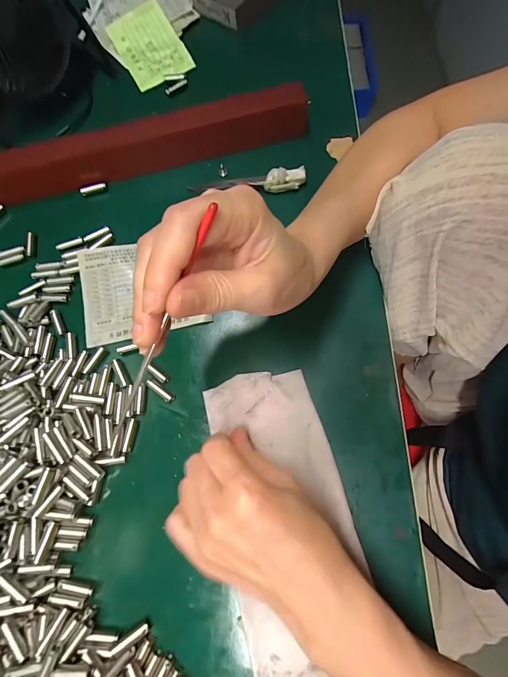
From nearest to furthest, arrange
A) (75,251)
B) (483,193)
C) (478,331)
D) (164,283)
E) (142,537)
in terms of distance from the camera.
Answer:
(164,283) → (483,193) → (478,331) → (142,537) → (75,251)

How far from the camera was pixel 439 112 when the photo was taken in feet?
0.867

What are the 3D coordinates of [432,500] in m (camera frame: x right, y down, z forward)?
(0.215, 0.195, 0.408)

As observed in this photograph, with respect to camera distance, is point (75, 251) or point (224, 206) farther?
point (75, 251)

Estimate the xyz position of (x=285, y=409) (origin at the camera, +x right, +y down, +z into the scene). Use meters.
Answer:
(0.024, 0.054, 0.257)

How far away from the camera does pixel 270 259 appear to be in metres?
0.166

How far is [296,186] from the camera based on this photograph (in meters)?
0.311

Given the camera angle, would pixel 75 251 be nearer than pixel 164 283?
No

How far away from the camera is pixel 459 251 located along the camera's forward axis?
20.3cm

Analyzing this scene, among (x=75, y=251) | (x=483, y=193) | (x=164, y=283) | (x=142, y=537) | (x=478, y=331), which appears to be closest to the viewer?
(x=164, y=283)

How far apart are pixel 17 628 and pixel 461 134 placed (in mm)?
412

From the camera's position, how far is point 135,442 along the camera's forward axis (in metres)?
0.263

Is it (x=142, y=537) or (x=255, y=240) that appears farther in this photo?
(x=142, y=537)

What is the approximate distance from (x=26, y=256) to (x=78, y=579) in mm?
269

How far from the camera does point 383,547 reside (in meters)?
0.228

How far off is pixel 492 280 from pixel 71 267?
0.323m

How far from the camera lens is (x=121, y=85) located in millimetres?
372

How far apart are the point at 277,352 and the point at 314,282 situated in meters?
0.089

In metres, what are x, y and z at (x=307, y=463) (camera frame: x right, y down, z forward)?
(0.039, 0.091, 0.245)

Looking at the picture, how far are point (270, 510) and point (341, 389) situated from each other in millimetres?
115

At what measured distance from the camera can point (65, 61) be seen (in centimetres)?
34.5

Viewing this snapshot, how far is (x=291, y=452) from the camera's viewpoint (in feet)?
0.814

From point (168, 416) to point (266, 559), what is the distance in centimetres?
12.8
